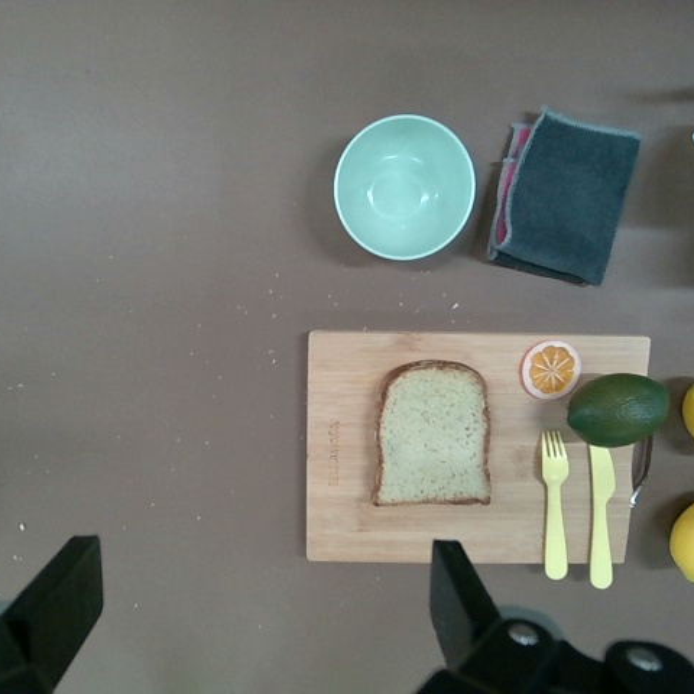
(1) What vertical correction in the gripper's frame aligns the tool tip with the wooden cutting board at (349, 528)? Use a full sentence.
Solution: The up/down move of the end effector in its own frame that lines it up with the wooden cutting board at (349, 528) is 16.9 cm down.
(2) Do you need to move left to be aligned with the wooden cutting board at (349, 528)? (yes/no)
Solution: no
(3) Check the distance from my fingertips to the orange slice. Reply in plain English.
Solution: Straight-line range from the fingertips to the orange slice: 44.4 cm.
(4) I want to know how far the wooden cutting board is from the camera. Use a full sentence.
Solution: Measured from the camera, the wooden cutting board is 56.9 cm away.
